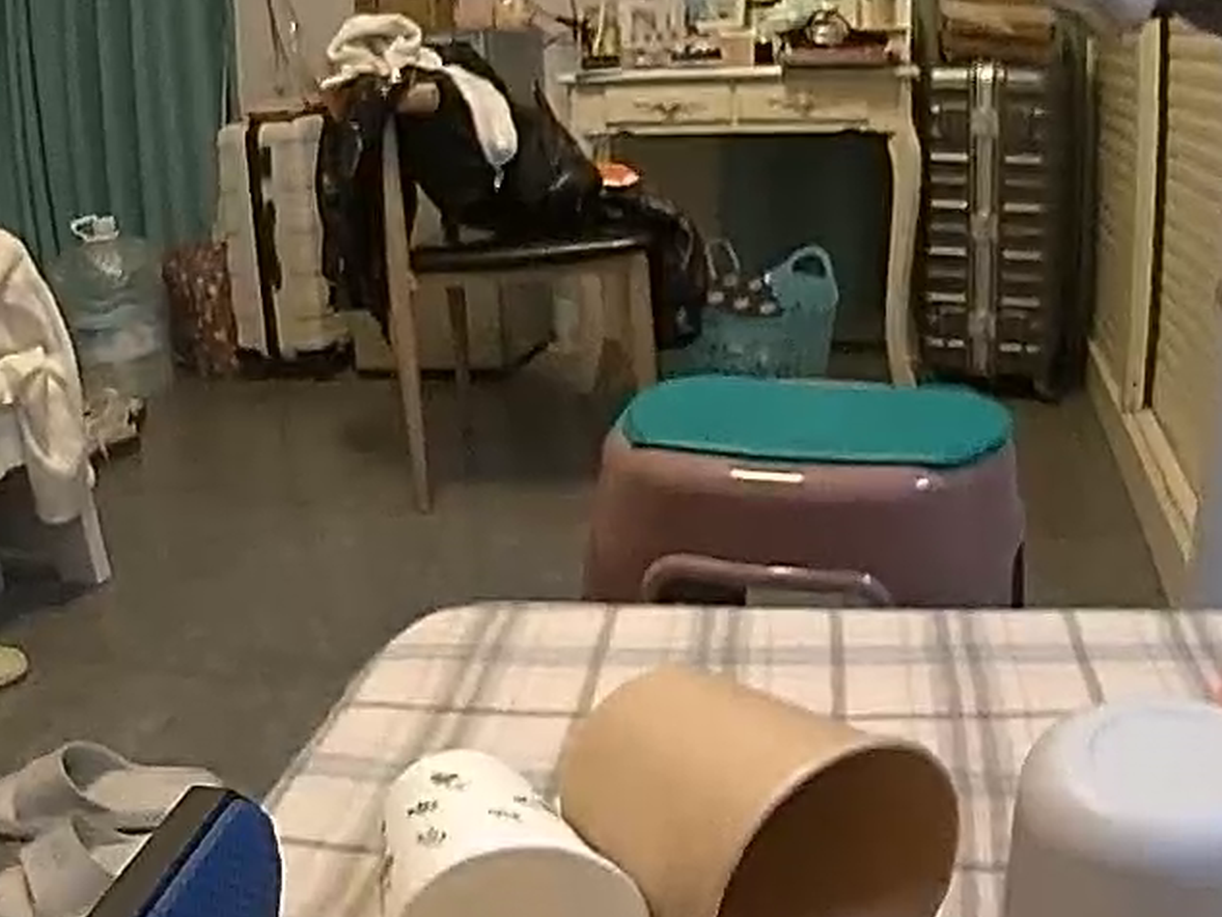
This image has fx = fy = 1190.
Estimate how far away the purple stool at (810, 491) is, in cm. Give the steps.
True span ≈ 32.3 cm
Edges: (597, 487), (1019, 495)
Apparent span = √((1019 − 597)² + (495 − 487)²) = 422 px
Depth = focal length × true span ÷ apparent span = 1190 × 32.3 ÷ 422 = 91.1 cm
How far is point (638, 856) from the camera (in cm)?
30.2
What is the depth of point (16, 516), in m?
1.65
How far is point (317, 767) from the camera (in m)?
0.42
